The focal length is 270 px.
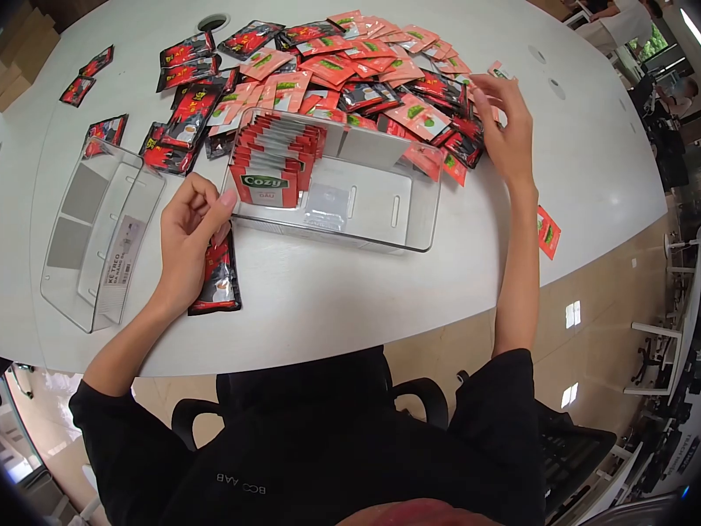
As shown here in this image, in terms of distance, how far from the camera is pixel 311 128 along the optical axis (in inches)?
9.23

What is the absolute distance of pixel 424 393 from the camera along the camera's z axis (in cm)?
55.7

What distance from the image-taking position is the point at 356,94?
0.301 m

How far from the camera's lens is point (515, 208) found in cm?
29.0

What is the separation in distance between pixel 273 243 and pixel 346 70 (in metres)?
0.250

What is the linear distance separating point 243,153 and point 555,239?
1.601ft

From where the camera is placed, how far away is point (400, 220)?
32.5 cm

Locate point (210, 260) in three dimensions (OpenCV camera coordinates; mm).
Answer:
(-155, -1, 271)

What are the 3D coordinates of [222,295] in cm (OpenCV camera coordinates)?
(-14.0, 3.8, 27.0)

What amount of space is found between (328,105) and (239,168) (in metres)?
0.144

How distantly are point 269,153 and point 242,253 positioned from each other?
116mm

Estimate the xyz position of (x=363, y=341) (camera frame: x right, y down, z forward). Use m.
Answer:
(0.015, 0.093, 0.311)

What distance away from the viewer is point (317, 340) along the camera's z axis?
29.8 centimetres

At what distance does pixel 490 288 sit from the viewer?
350 mm

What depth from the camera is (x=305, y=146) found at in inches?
9.37

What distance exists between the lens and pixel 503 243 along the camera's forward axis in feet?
1.161

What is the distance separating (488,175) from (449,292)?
187 mm

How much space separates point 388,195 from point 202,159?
0.786 ft
